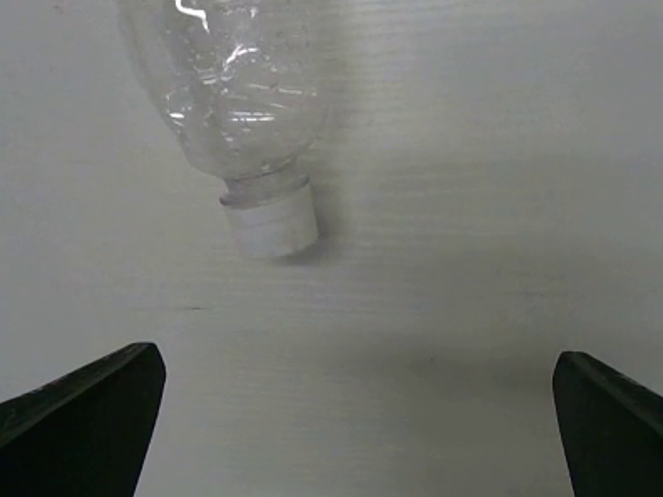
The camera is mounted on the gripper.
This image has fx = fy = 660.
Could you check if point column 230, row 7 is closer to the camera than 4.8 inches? no
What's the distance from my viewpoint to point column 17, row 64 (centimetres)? The camera is 27.6 centimetres from point column 17, row 64.
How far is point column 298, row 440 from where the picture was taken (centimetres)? About 29.3 centimetres.
